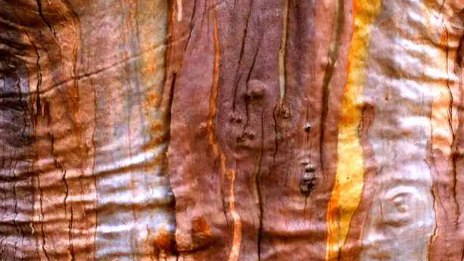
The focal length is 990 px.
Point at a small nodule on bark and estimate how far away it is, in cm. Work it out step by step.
Position in the image: (307, 180)
Endpoints: (305, 195), (309, 163)
Size in the image = √((309 − 305)² + (195 − 163)²) = 32 px
Actual size ≈ 3.6 cm
Distance = focal length × actual size / size in the image = 990 × 3.6 / 32 = 111.4 cm
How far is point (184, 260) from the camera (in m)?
1.122
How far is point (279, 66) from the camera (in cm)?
111.0
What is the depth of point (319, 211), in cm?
113.1
